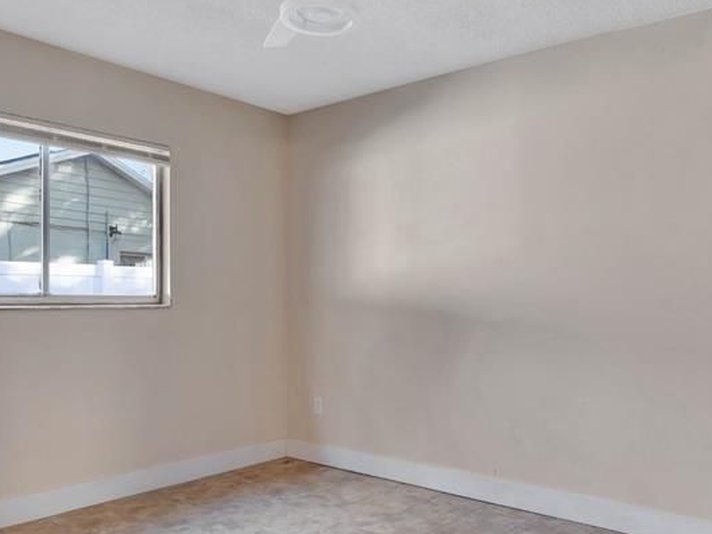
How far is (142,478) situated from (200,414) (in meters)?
0.53

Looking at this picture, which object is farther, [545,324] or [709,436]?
[545,324]

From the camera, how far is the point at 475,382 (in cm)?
374

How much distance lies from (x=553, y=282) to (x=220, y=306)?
2.30 metres

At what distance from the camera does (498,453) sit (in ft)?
11.8

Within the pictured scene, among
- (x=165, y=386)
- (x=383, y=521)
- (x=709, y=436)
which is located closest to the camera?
(x=709, y=436)

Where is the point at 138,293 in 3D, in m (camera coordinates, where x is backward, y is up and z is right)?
(-4.20, -0.18, -1.36)

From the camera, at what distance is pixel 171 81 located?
14.1ft

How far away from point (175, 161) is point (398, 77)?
154cm

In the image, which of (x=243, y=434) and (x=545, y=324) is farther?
(x=243, y=434)

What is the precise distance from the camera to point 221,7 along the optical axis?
315cm

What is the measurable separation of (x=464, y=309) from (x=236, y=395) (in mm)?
1787

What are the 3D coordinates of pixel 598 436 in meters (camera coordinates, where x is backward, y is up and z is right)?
(-3.18, -0.89, 1.27)

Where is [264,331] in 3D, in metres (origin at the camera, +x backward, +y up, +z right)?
(-4.78, -0.48, -0.65)

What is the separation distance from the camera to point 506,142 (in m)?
3.66

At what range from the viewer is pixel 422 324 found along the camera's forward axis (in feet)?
13.3

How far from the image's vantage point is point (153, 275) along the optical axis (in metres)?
4.27

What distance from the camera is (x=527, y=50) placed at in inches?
139

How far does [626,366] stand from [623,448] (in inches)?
16.5

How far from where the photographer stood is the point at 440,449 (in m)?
3.89

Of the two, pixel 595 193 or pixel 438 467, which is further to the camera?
pixel 438 467

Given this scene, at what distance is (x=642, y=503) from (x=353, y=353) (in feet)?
6.92

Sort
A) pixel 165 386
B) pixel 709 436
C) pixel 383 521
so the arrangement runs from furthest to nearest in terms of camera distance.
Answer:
pixel 165 386 → pixel 383 521 → pixel 709 436
